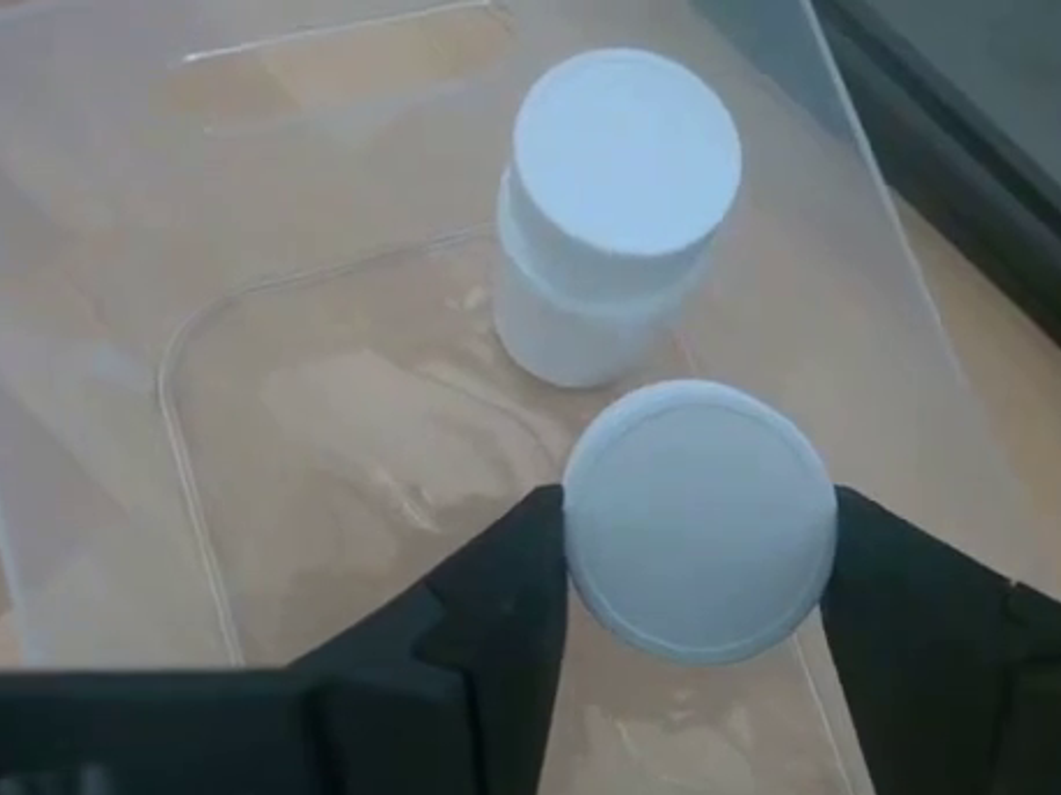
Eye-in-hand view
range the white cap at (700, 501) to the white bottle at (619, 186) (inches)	1.9
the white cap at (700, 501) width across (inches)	1.4
